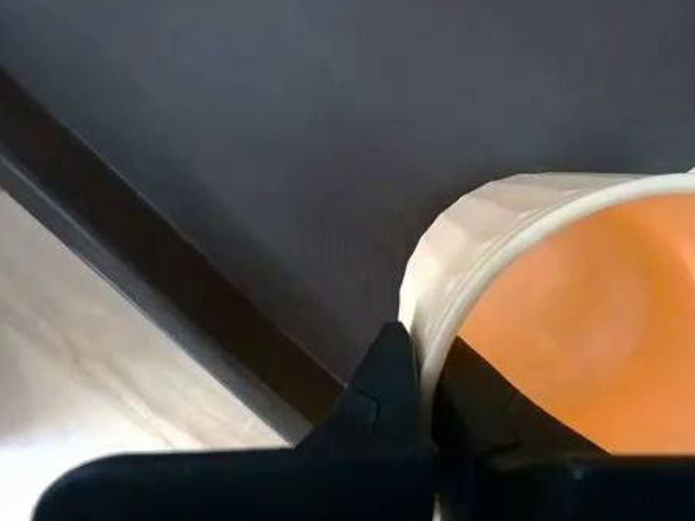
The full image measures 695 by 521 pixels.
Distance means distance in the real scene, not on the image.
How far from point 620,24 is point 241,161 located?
0.137m

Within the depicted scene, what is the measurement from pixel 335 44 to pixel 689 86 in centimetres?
12.2

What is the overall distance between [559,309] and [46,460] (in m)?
0.205

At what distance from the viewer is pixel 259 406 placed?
0.573ft

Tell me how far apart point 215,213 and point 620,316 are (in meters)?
0.142

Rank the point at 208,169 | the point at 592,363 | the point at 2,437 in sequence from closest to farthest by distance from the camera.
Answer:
the point at 592,363 → the point at 208,169 → the point at 2,437

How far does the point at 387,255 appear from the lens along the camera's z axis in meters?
0.182

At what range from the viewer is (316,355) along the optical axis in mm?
191

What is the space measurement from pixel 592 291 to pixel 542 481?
130 mm

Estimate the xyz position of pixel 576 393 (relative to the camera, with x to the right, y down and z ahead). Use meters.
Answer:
(0.075, 0.043, 0.159)

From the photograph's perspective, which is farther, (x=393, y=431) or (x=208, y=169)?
(x=208, y=169)

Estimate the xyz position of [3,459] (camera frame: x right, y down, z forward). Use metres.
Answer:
(-0.136, 0.079, 0.209)

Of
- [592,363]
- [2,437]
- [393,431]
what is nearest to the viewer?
[393,431]

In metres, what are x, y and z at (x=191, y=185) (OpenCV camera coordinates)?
(-0.055, -0.026, 0.183)

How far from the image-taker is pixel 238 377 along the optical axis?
174 millimetres

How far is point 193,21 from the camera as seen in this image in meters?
0.174

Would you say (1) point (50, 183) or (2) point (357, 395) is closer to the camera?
(2) point (357, 395)

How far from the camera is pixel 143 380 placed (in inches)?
7.85

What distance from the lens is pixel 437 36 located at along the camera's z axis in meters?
0.169

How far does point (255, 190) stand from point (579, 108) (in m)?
0.116

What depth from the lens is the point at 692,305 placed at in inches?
5.16

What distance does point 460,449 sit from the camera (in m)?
0.067

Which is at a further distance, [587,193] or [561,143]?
[561,143]
